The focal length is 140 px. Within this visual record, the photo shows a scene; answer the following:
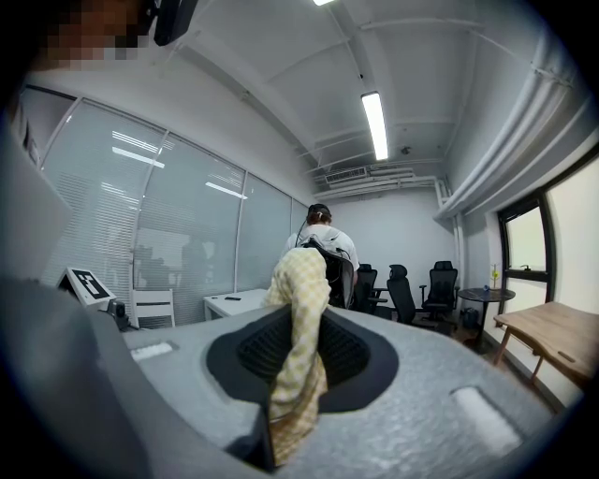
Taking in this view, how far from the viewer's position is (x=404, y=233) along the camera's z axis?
9.550 ft

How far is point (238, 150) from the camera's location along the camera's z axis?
1891 millimetres

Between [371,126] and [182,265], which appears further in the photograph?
[371,126]

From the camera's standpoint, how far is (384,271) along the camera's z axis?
9.956 ft

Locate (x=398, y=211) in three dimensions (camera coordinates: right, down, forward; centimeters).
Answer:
(241.3, -60.8, 306.8)

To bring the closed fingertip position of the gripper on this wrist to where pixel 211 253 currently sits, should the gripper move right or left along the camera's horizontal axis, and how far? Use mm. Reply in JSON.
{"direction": "left", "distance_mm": 1068}

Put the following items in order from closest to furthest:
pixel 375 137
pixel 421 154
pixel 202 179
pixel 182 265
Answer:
pixel 182 265 < pixel 202 179 < pixel 375 137 < pixel 421 154

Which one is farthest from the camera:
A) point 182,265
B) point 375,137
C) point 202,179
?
point 375,137

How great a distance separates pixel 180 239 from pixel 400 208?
13.895ft

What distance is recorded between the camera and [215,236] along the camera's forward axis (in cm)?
160.4

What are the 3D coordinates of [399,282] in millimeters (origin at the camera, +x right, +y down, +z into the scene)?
(1205, 559, 1481)

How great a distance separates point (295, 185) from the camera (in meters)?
3.117

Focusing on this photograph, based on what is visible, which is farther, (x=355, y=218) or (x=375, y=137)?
(x=355, y=218)

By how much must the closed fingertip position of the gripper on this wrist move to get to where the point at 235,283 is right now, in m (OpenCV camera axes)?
(-0.874, 0.577, 1.656)

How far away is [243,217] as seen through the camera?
197.1 cm

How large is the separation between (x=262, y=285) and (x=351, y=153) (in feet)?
11.249

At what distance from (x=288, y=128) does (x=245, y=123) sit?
2.670 ft

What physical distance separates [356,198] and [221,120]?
3539 mm

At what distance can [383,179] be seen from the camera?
2901mm

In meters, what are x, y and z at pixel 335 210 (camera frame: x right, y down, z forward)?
(1.014, -0.768, 3.994)

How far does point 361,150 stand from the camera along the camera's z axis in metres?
2.822

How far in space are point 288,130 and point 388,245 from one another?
348.1 cm

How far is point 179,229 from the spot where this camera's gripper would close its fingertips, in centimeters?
172.9

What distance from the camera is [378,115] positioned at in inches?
52.57

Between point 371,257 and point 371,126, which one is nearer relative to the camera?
point 371,126

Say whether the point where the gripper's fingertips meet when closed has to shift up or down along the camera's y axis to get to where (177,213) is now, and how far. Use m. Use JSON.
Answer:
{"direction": "up", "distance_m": 0.297}

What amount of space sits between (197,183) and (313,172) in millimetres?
3150
